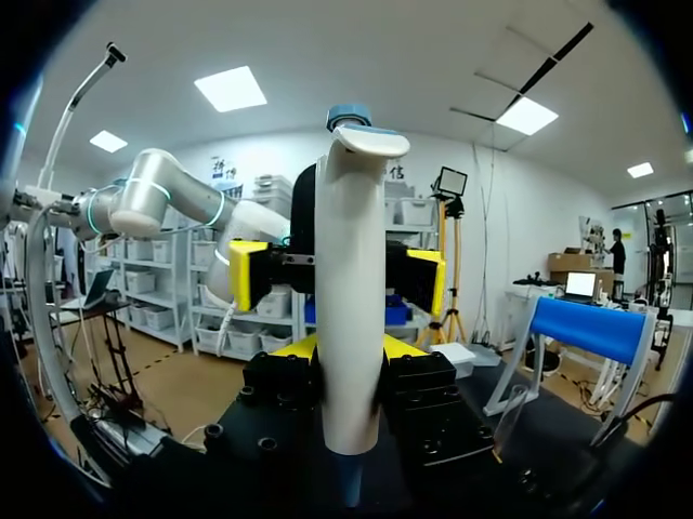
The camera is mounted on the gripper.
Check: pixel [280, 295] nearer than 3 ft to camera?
no

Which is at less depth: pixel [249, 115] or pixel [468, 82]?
pixel [468, 82]

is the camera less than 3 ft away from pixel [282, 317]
no

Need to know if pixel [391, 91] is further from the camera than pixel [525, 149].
no

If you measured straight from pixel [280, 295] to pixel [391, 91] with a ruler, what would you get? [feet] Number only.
7.0

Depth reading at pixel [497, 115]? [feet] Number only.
5.7

